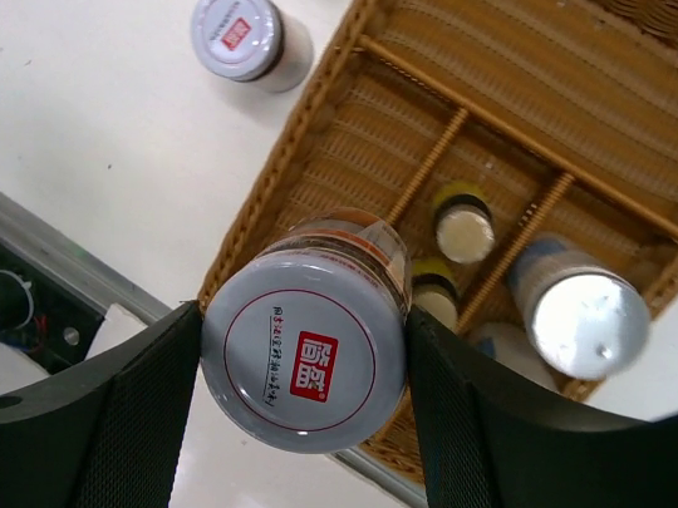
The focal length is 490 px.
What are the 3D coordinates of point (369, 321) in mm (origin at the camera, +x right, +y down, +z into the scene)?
(8, 18, 132)

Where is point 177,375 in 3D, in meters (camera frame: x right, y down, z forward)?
(-0.040, 0.030, 0.121)

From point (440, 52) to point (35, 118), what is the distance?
395 mm

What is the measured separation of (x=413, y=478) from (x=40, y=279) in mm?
426

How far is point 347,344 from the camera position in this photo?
0.135 metres

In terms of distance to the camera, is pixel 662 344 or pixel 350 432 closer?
pixel 350 432

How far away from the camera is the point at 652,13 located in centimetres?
33.4

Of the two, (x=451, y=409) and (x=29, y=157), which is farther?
(x=29, y=157)

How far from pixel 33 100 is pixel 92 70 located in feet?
0.250

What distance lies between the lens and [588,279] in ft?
0.832

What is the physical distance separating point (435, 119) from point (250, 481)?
0.402 m

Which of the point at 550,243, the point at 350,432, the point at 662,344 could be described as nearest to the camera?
the point at 350,432

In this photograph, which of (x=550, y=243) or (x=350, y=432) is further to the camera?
(x=550, y=243)

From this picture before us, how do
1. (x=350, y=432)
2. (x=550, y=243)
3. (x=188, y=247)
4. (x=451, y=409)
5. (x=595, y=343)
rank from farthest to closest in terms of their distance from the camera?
(x=188, y=247)
(x=550, y=243)
(x=595, y=343)
(x=350, y=432)
(x=451, y=409)

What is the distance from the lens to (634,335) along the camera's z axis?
0.254m

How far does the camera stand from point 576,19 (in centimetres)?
36.1

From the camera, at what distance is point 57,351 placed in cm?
52.8

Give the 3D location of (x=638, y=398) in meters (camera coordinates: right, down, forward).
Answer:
(0.250, 0.121, 0.412)

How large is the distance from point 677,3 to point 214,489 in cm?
57.9

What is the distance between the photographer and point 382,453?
406 millimetres

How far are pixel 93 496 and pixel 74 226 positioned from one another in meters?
0.484

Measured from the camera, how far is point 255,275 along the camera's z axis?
136 mm

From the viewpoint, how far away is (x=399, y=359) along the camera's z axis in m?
0.135
